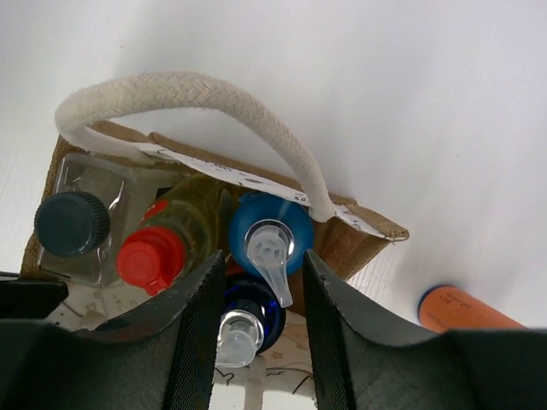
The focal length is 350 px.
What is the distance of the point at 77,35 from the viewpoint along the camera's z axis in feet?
1.14

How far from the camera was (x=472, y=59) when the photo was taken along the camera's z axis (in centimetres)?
35.0

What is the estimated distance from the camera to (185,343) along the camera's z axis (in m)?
0.08

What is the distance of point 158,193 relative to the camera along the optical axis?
0.805 ft

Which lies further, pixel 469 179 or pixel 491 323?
pixel 469 179

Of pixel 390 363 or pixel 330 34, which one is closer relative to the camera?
pixel 390 363

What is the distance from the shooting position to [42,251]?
198mm

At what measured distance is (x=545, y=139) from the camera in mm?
354

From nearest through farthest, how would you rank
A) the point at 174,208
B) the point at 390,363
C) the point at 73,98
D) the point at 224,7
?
1. the point at 390,363
2. the point at 73,98
3. the point at 174,208
4. the point at 224,7

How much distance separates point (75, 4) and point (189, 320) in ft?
1.28

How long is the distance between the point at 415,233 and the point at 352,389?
0.33m

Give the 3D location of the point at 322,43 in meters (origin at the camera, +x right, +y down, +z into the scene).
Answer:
(0.048, -0.160, 0.349)

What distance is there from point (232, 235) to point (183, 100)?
0.437 ft

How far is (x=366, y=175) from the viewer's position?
14.06 inches

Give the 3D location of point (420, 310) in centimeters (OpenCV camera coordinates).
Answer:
(14.9, 10.8, 35.5)

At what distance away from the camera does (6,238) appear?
360mm

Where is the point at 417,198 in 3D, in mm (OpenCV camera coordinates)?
(146, -6, 359)

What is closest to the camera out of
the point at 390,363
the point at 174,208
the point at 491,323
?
the point at 390,363

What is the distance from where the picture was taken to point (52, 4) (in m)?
0.35

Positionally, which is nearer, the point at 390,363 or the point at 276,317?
the point at 390,363

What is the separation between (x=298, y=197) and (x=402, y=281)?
21.4cm

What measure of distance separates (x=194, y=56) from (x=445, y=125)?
0.854 feet

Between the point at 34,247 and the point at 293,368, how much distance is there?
180 mm
